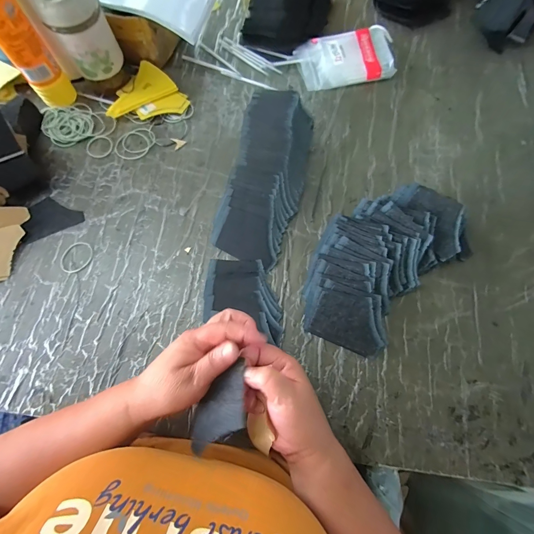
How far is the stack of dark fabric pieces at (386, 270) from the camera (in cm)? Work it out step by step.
Opposite edges: (440, 193), (311, 334)
Actual span ≈ 26.9 cm
Span in pixels = √((440 − 311)² + (334 − 193)²) = 191 px
Focal length ≈ 290 px
Distance from the camera = focal length × actual span / span in pixels = 290 × 26.9 / 191 = 40.8 cm
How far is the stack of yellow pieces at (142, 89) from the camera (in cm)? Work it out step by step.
Opposite edges: (111, 104), (188, 104)
Actual span ≈ 13.4 cm
Span in pixels = 188 − 111 = 77 px
Distance from the camera = focal length × actual span / span in pixels = 290 × 13.4 / 77 = 50.5 cm
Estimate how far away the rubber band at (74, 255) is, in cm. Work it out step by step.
Opposite edges: (60, 258), (93, 258)
Actual span ≈ 4.8 cm
Span in pixels = 93 − 60 = 33 px
Distance from the camera = focal length × actual span / span in pixels = 290 × 4.8 / 33 = 42.2 cm
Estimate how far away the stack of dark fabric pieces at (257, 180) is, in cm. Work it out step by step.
Opposite edges: (290, 90), (242, 260)
Actual span ≈ 28.0 cm
Span in pixels = √((290 − 242)² + (260 − 90)²) = 177 px
Distance from the camera = focal length × actual span / span in pixels = 290 × 28.0 / 177 = 45.9 cm
